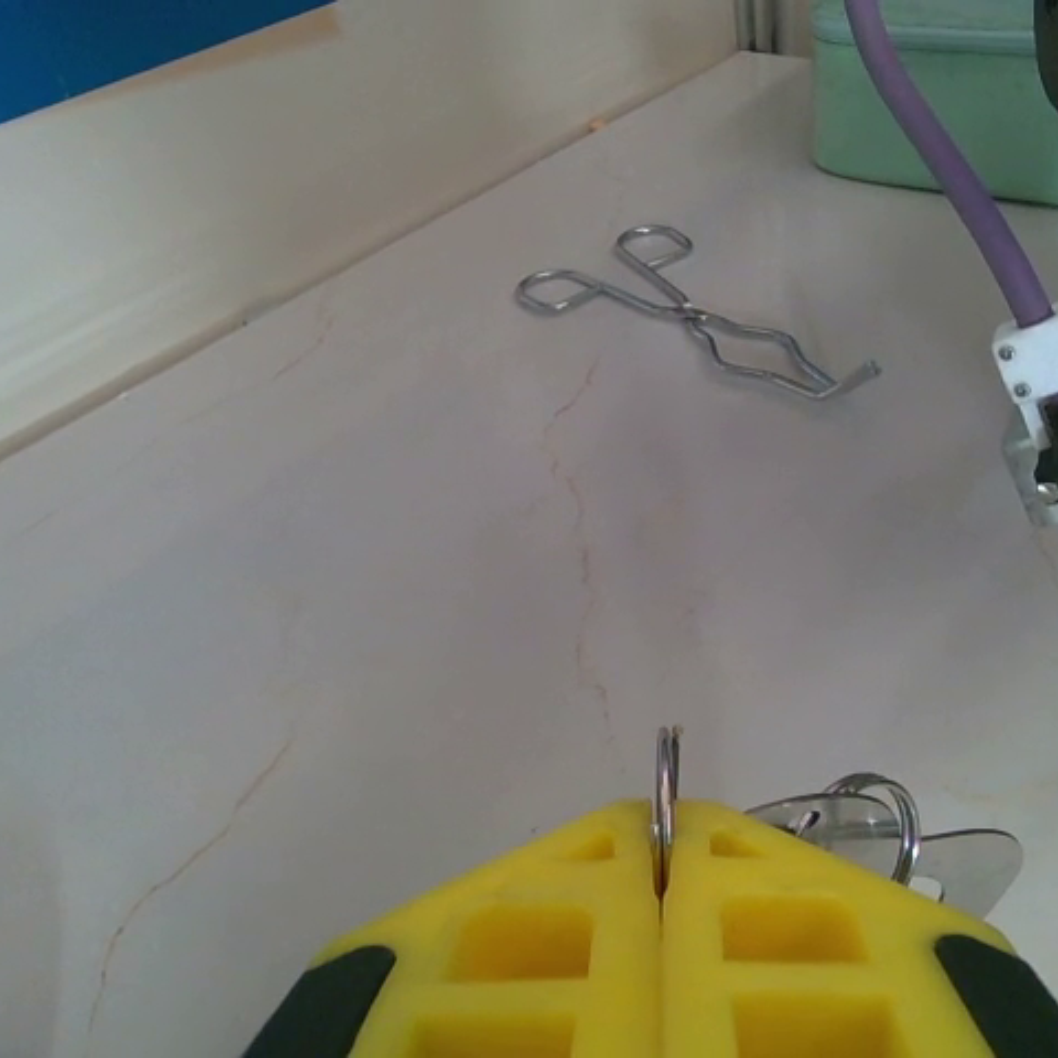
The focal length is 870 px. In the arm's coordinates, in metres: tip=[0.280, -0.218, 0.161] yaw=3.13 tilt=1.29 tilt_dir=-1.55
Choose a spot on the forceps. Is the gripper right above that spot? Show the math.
Forceps: pixel (691, 316)
Going straight down, the gripper lands: below the image
Offset right in the image: about 0.000 m
Offset up in the image: about 0.353 m
Image right, in the arm's axes = (cos(yaw), sin(yaw)) = (cos(3.13), sin(3.13)) = (-1.000, 0.012)
Image up, in the arm's axes = (-sin(yaw), cos(yaw)) = (-0.012, -1.000)
Move = offset right * image right + offset up * image up = 0.000 * (-1.000, 0.012) + 0.353 * (-0.012, -1.000) = (-0.004, -0.353) m
New position = tip + move = (0.280, -0.218) + (-0.004, -0.353) = (0.276, -0.571) m
Length of the move = sqrt((-0.004)^2 + (-0.353)^2) = 0.353 m
Lined up (within 0.02 m)? 0.353 >= 0.02, so no
